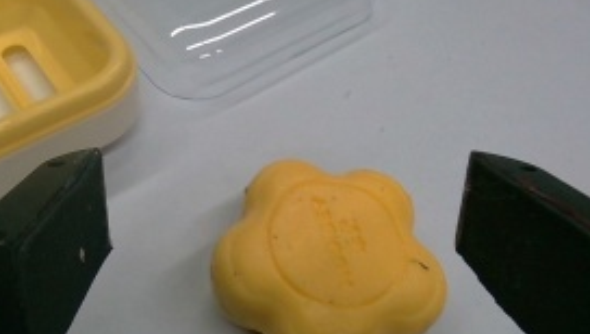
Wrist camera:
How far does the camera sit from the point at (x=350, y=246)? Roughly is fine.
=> Approximately 13 cm
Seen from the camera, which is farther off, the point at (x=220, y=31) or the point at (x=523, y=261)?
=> The point at (x=220, y=31)
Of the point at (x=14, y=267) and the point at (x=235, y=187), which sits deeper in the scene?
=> The point at (x=235, y=187)
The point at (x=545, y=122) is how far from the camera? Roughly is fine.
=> Approximately 22 cm
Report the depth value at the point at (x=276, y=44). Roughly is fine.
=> Approximately 22 cm
